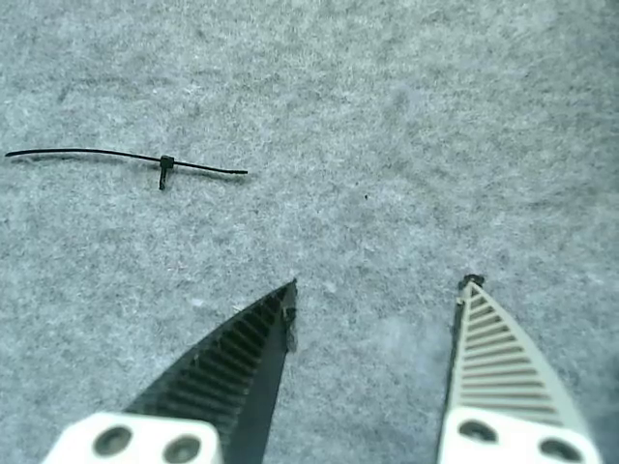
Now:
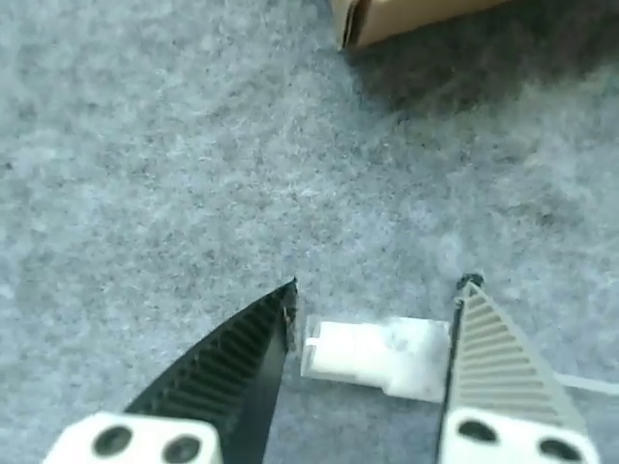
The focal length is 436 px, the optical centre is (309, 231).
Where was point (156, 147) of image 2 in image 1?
[481, 214]
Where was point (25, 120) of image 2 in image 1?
[389, 170]
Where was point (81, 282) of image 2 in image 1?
[383, 299]
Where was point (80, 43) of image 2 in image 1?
[450, 131]
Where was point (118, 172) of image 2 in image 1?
[445, 224]
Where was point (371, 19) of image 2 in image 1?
out of view
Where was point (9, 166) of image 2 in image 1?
[363, 197]
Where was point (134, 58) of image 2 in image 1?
[487, 150]
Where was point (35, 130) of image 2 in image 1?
[394, 178]
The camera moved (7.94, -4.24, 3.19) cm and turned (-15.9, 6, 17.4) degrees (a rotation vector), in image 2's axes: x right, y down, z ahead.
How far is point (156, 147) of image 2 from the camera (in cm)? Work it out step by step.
In image 1: (481, 214)
Lens distortion: small
Without the rotation = (481, 214) rotated by (15.9, -6, -17.4) degrees = (408, 46)
Parallax in x = 408 − 156 = 252 px
Pixels from centre = 408 − 309 = 99 px
Depth = (focal length × move right − pixels from centre × move ahead) / parallax = (436 × 7.94 − 99 × 3.19) / 252 = (3461.84 − 315.81) / 252 = 3146.03 / 252 = 12.5 cm
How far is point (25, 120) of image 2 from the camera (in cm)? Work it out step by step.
In image 1: (389, 170)
Lens distortion: small
Without the rotation = (389, 170) rotated by (15.9, -6, -17.4) degrees = (305, 25)
Parallax in x = 305 − 25 = 280 px
Pixels from centre = 305 − 309 = -4 px
Depth = (focal length × move right − pixels from centre × move ahead) / parallax = (436 × 7.94 − (-4) × 3.19) / 280 = (3461.84 − (-12.76)) / 280 = 3474.6 / 280 = 12.4 cm
